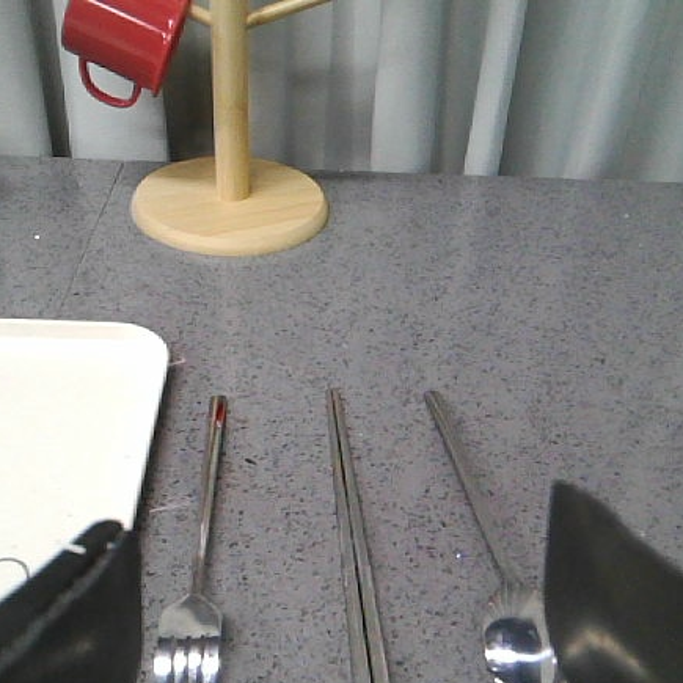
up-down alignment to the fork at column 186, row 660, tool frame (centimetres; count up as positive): -14
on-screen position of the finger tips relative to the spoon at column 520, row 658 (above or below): above
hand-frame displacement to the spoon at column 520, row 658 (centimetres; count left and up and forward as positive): -7, -15, 15
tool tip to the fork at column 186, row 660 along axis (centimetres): 14
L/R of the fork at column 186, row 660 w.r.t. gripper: left
